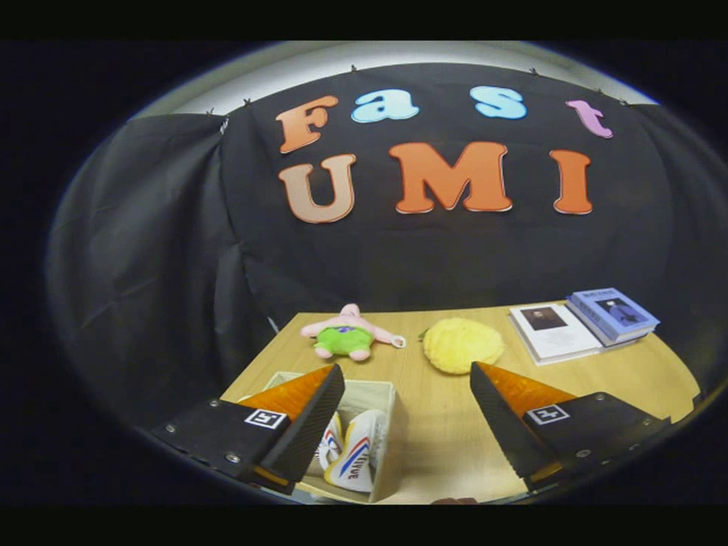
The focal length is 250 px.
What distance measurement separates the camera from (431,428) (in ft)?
1.116

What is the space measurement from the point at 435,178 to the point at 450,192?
0.065 m

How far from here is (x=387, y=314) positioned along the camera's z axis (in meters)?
0.777

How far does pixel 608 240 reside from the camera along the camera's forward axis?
542 millimetres

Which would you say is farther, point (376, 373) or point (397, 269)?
point (397, 269)

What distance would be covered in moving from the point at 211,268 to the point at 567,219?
1.354m

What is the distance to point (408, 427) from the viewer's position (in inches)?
13.92

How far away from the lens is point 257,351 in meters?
1.113

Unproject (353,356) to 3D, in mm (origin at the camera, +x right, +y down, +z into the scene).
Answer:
(-30, 213, 532)

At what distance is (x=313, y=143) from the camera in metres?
0.703

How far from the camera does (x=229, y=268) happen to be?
0.973 metres

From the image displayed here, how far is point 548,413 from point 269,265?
103.7 cm

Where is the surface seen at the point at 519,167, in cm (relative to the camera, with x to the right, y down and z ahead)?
(44.1, -37.0, 57.0)

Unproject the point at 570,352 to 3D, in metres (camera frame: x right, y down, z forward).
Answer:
(0.449, 0.202, 0.381)

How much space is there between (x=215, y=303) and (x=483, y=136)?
4.070 feet

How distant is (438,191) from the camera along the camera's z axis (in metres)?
0.675

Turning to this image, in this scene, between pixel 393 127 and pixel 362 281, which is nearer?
pixel 393 127

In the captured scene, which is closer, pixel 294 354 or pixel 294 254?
pixel 294 354

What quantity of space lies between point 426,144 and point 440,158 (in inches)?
2.47

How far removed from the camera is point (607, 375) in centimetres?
28.6

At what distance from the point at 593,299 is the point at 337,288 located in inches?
33.81
